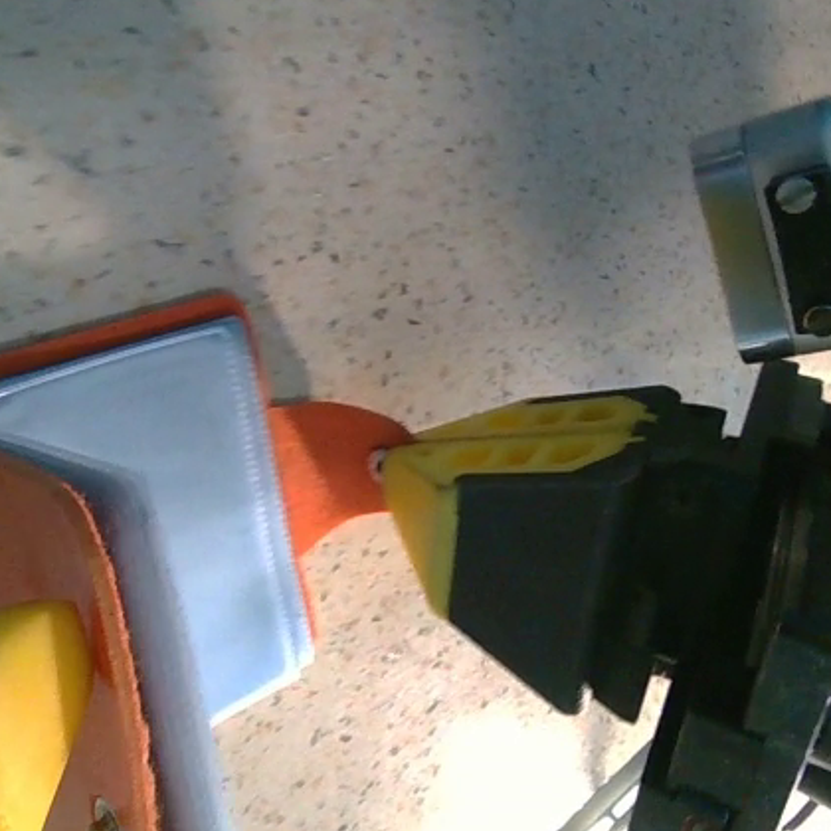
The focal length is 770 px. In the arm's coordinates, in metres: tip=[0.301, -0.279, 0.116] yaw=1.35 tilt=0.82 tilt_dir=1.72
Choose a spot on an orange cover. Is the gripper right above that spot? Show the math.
Orange cover: at (6, 535)
Spot straight below the gripper: (136, 456)
Gap right in the image ≈ -0.035 m
Gap up in the image ≈ 0.007 m (as if seen from straight overhead; perspective puts the point's pixel below the landing spot)
Image right, in the arm's axes = (cos(yaw), sin(yaw)) = (cos(1.35), sin(1.35)) = (0.219, 0.976)
Image up, in the arm's axes = (-sin(yaw), cos(yaw)) = (-0.976, 0.219)
Move = gap right × image right + gap up × image up = -0.035 × (0.219, 0.976) + 0.007 × (-0.976, 0.219) = (-0.014, -0.033) m
Goal = tip + move = (0.301, -0.279) + (-0.014, -0.033) = (0.287, -0.312) m
Length of the move = √((-0.014)² + (-0.033)²) = 0.036 m
Lined up (within 0.02 m)? 0.036 ≥ 0.02, so no
